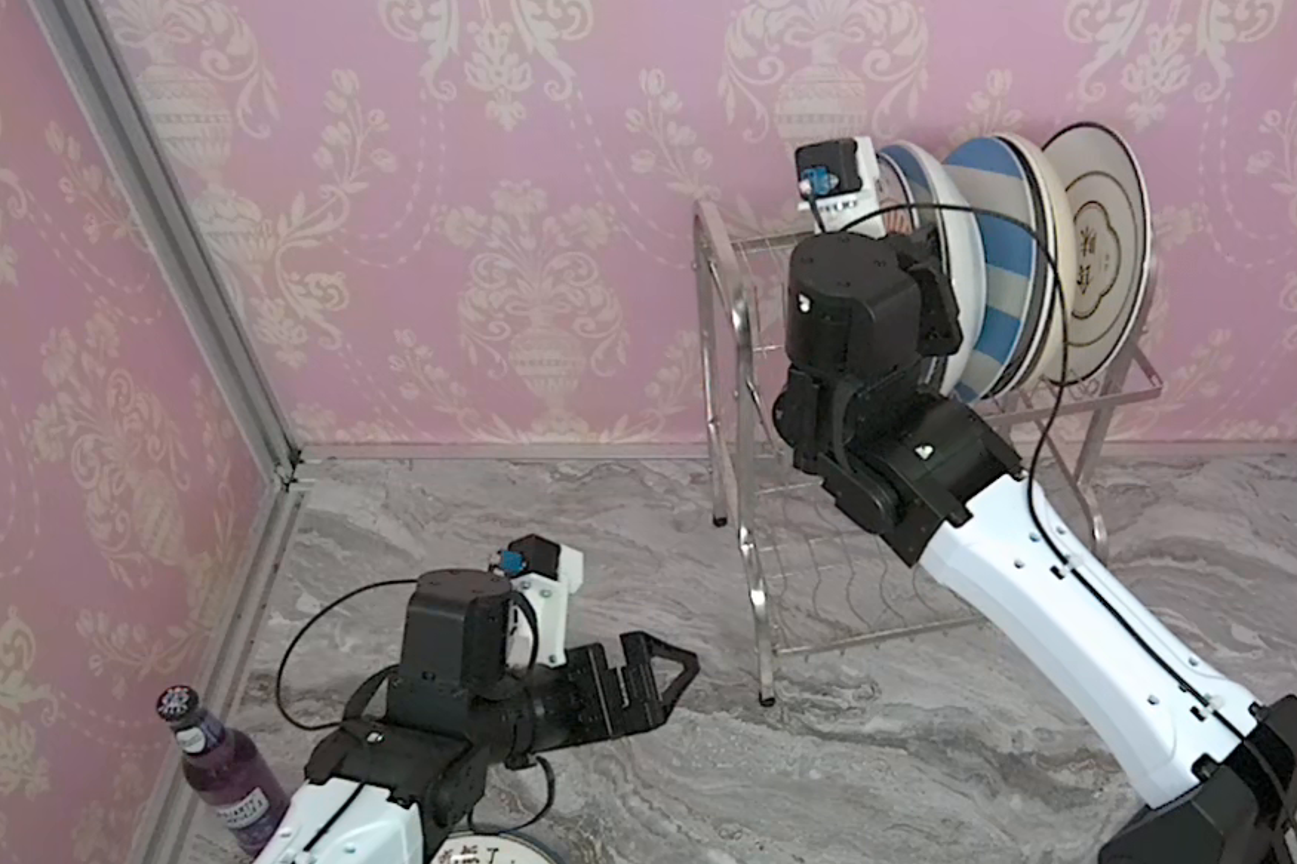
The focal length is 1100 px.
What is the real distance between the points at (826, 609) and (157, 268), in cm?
71.8
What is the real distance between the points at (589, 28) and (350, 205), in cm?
29.3
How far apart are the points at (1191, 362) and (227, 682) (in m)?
1.047
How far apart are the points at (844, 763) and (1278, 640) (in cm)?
45.4
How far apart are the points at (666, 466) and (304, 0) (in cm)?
55.6
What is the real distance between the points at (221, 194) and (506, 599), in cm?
62.0
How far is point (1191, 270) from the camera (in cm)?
107.9
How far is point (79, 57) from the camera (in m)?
0.890
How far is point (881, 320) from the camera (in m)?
0.555
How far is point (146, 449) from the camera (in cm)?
102.0
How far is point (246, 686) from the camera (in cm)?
105.7
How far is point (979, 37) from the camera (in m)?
0.911
